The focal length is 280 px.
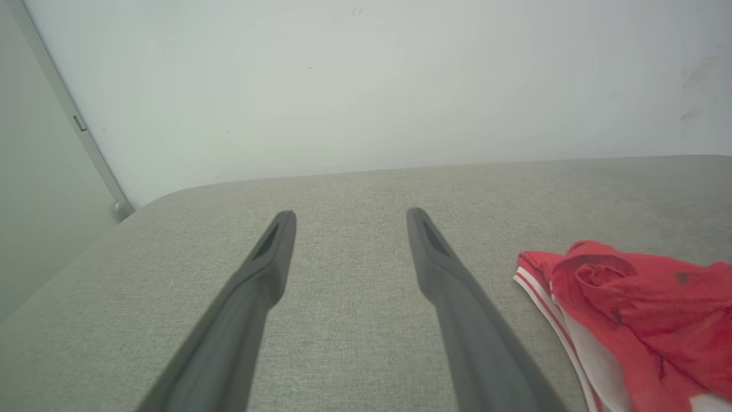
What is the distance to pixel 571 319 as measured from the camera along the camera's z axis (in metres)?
0.181

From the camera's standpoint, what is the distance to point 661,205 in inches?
12.54

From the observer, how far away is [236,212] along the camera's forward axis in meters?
0.389

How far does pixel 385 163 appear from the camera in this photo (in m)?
0.665

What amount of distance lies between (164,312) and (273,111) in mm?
470

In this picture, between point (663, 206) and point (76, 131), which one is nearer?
point (663, 206)

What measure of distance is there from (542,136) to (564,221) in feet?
1.337

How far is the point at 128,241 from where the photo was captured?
359 millimetres

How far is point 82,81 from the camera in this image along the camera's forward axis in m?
0.579

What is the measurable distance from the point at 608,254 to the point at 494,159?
1.691 ft

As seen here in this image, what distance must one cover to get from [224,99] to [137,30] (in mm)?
204

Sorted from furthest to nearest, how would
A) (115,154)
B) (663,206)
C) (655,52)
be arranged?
(115,154) → (655,52) → (663,206)

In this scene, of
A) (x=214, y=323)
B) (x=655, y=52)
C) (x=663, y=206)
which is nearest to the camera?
(x=214, y=323)

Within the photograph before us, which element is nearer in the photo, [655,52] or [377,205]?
[377,205]

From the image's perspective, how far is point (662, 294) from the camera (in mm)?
155

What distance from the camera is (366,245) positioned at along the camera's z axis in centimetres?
29.7

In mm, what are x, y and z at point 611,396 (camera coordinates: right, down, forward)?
(144, 118, 155)

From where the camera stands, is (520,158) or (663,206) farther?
(520,158)

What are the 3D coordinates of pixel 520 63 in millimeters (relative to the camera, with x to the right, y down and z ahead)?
(309, -269, 553)

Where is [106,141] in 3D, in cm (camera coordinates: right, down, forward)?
(-63.6, -13.8, 65.3)

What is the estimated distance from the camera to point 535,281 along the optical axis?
228 millimetres

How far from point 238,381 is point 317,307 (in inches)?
7.28

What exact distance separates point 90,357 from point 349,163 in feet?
1.756
